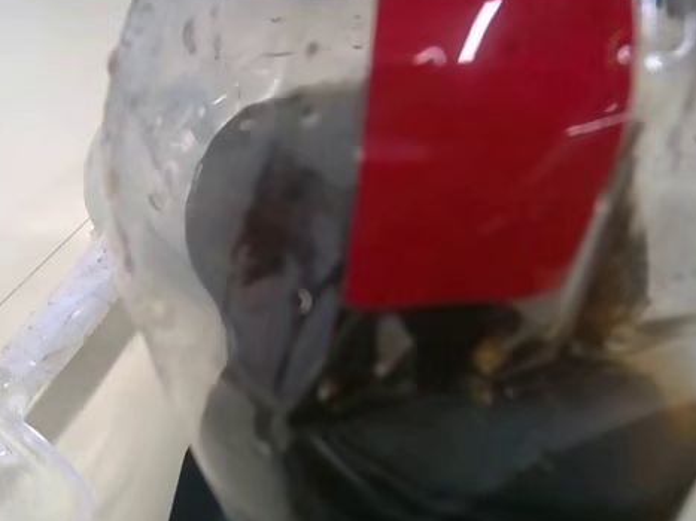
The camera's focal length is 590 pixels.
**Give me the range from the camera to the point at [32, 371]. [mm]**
Roughly 145mm

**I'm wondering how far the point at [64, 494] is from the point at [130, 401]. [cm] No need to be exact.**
Roughly 4cm

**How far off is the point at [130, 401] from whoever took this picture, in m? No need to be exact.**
Roughly 0.18m

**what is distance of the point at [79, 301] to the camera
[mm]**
Roughly 161mm

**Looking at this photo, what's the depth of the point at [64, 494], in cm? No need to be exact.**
Roughly 15cm

